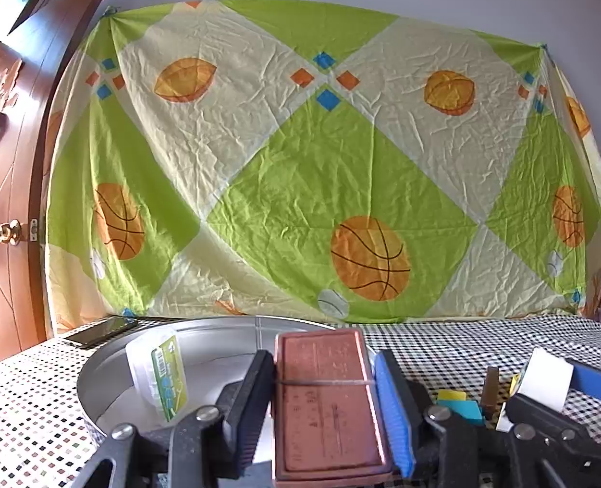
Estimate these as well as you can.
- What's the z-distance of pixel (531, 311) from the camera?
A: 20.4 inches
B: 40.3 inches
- A
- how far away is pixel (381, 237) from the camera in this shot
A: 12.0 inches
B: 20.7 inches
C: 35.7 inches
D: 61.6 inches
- B
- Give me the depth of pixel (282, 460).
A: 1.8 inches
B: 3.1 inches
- B
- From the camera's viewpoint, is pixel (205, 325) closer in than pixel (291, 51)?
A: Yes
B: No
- A
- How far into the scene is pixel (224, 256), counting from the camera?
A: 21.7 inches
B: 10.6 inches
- A
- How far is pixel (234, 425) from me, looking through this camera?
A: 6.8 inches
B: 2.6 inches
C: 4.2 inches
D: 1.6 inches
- B
